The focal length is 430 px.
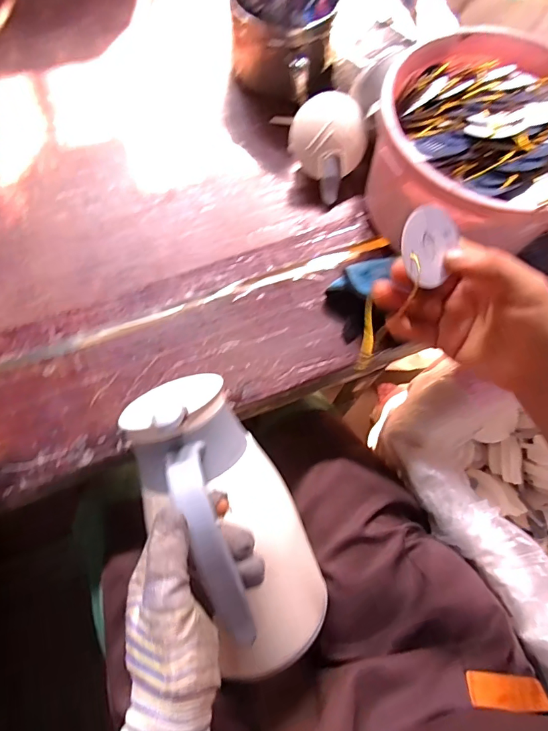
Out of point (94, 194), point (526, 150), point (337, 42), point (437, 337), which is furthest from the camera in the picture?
point (337, 42)

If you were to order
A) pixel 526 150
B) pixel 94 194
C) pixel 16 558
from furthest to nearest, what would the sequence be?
pixel 16 558, pixel 94 194, pixel 526 150

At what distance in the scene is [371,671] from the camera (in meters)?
0.36

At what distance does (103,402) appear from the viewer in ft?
1.39

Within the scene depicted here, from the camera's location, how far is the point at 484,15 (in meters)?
1.31

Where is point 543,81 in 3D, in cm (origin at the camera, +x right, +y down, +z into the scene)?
(26.6, -28.0, 42.5)

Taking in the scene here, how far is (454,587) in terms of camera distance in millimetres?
434

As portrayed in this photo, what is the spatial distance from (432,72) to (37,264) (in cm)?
46.1

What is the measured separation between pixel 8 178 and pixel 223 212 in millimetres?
261

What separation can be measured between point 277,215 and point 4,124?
363 mm

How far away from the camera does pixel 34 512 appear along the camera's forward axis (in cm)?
123.3

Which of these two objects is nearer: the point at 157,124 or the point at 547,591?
the point at 547,591

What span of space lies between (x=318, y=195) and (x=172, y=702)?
1.620 feet

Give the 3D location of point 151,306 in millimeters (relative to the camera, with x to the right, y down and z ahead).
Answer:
(-132, -63, 463)

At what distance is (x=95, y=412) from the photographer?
0.42 m

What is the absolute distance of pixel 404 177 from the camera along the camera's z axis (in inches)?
15.65

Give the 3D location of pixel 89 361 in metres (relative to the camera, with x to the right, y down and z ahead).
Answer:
(-0.189, -0.004, 0.442)

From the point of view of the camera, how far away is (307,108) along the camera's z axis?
48.2 centimetres

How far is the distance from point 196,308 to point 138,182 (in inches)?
7.31

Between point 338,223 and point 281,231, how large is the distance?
6.9cm

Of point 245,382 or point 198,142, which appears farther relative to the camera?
point 198,142

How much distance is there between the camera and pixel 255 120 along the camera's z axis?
1.850 ft
